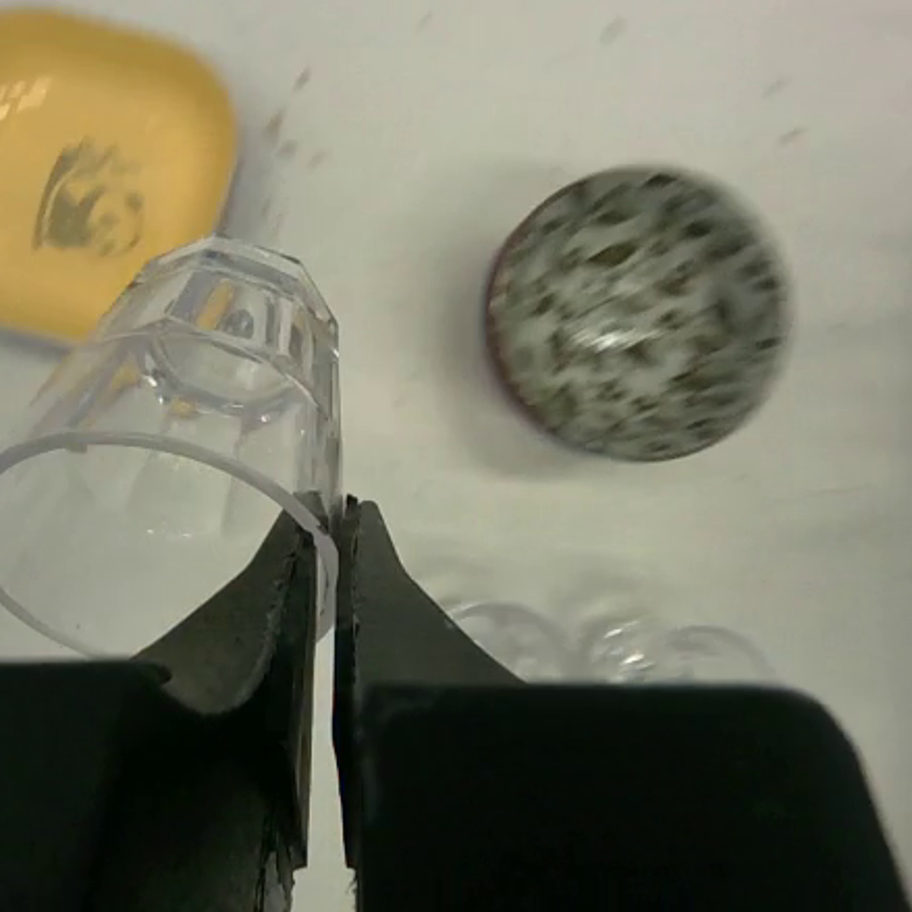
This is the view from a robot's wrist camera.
how far is it the table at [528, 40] to the yellow plate at [61, 152]
Give it in centimetres. No need to be exact. -> 24 centimetres
the patterned bowl, width
Give it in centimetres. No need to be exact. -> 12 centimetres
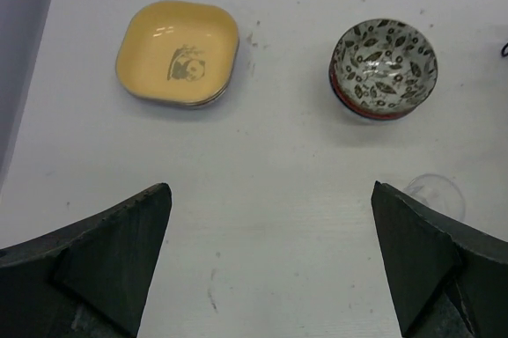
the yellow plate, width
Give it in centimetres. No need to be exact. -> 14 centimetres
